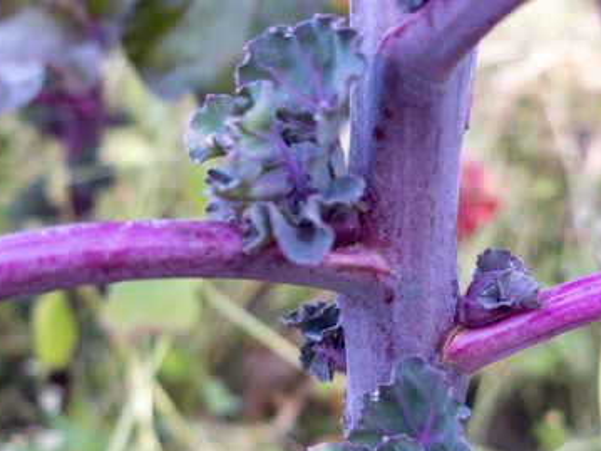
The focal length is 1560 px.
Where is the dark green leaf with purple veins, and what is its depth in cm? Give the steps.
Pixel: (285, 141)
Endpoints: (283, 254), (298, 24)
Apparent size = sqrt((298 - 283)**2 + (254 - 24)**2) = 230 px
Actual size ~ 5.7 cm
Depth = focal length * actual size / apparent size = 1560 * 5.7 / 230 = 38.7 cm
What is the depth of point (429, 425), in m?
0.399
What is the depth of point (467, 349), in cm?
40.3
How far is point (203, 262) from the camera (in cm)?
37.4
